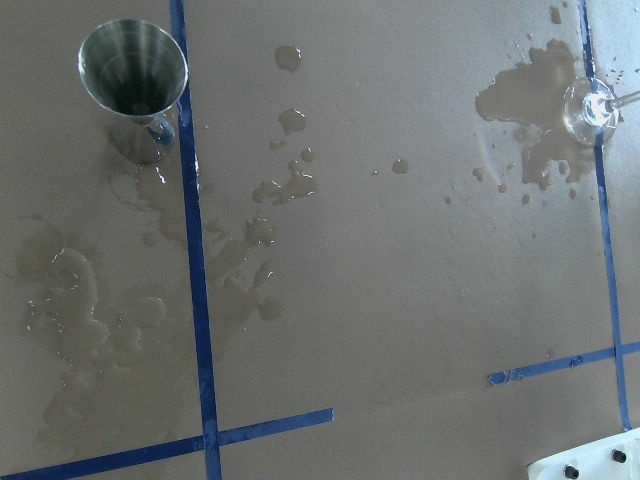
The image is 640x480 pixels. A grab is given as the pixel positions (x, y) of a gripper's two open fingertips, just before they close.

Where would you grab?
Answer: [[62, 90], [205, 87]]

